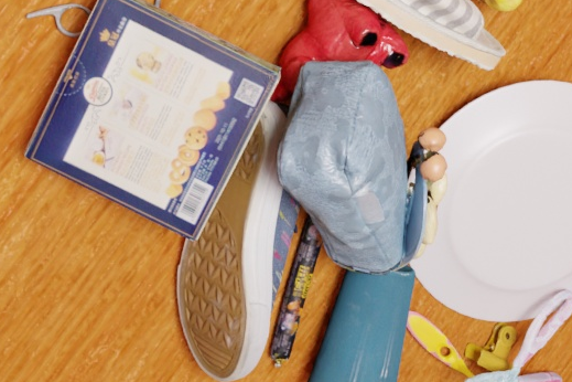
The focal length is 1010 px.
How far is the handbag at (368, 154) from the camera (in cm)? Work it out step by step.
Endpoints: (360, 62), (361, 273)
Actual size ≈ 16.5 cm
Size in the image = sqrt((361 - 360)^2 + (273 - 62)^2) = 211 px
Depth = focal length * actual size / size in the image = 1010 * 16.5 / 211 = 79.0 cm
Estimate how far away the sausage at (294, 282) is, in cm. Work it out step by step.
Endpoints: (315, 226), (274, 365)
Actual size ≈ 12.5 cm
Size in the image = sqrt((315 - 274)^2 + (365 - 226)^2) = 145 px
Depth = focal length * actual size / size in the image = 1010 * 12.5 / 145 = 87.1 cm
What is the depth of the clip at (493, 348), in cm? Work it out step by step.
Endpoints: (465, 347), (512, 347)
Actual size ≈ 4.5 cm
Size in the image = 512 - 465 = 47 px
Depth = focal length * actual size / size in the image = 1010 * 4.5 / 47 = 96.7 cm
